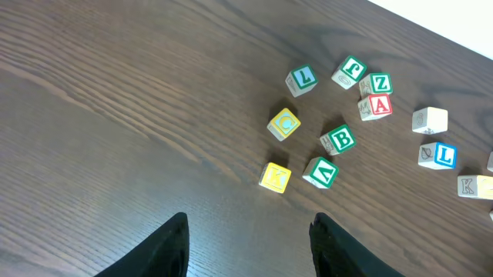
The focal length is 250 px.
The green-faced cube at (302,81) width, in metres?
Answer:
0.038 metres
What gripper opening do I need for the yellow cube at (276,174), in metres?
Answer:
0.032 metres
